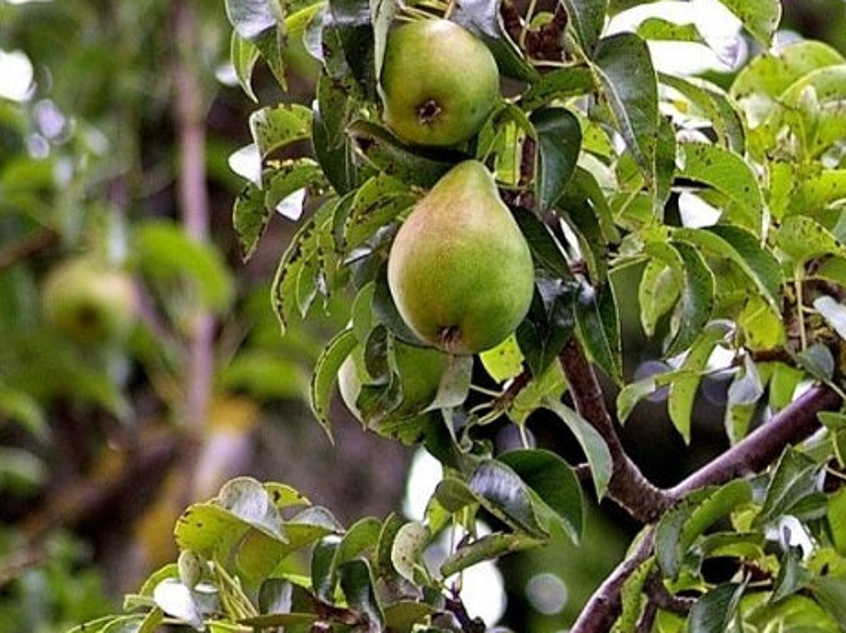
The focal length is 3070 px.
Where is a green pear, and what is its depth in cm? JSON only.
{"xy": [461, 264], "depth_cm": 126.8}
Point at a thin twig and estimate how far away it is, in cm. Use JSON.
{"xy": [608, 432], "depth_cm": 143.0}
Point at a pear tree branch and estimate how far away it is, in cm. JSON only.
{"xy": [708, 475], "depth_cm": 148.0}
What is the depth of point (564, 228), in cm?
139.2
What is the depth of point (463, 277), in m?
1.270
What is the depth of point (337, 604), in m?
1.371
